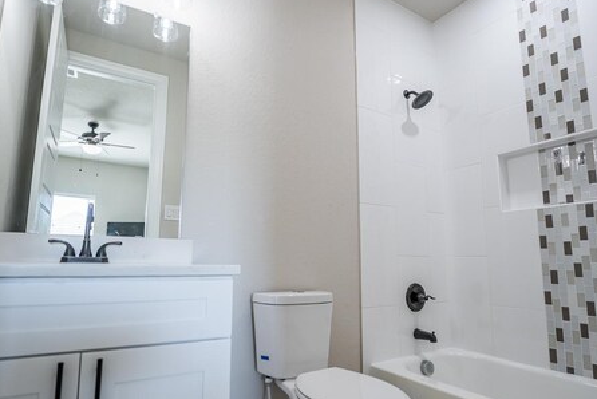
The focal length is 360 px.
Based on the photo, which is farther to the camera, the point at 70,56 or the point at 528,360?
the point at 528,360

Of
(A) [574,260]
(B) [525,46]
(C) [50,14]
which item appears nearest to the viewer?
(C) [50,14]

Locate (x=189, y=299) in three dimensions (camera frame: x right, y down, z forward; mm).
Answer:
(-329, 301, 1066)

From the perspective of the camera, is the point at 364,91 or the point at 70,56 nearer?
the point at 70,56

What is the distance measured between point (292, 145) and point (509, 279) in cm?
144

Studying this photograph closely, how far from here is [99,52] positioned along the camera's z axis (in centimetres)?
151

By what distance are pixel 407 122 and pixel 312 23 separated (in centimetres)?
87

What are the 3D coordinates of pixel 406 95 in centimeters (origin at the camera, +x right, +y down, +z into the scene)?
(71, -68, 237)

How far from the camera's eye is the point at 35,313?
86cm

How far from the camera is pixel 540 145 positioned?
1974mm

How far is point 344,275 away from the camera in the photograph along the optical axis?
195 centimetres

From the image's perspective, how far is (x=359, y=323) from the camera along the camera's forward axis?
196 cm

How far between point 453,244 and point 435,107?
0.97m

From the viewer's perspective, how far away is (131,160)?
151 centimetres

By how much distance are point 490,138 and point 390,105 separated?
644 millimetres

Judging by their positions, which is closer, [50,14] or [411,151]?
[50,14]

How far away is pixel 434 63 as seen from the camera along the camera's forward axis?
2.64m

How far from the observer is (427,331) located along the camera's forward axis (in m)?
2.19

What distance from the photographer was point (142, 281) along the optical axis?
3.28 ft

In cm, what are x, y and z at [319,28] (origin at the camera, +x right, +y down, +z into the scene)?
(12, -101, 213)

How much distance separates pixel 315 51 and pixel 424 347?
188 cm

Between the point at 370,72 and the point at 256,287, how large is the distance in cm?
150

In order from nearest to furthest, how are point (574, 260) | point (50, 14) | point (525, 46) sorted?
point (50, 14) → point (574, 260) → point (525, 46)
